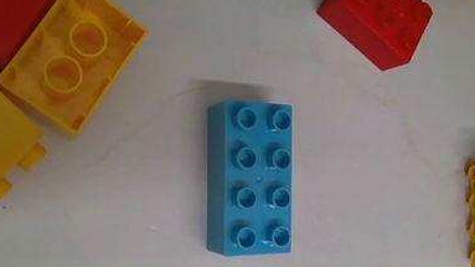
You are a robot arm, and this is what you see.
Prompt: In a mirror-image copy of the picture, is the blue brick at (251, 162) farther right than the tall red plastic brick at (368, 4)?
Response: Yes.

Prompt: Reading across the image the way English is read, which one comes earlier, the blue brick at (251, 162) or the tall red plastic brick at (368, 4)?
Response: The blue brick.

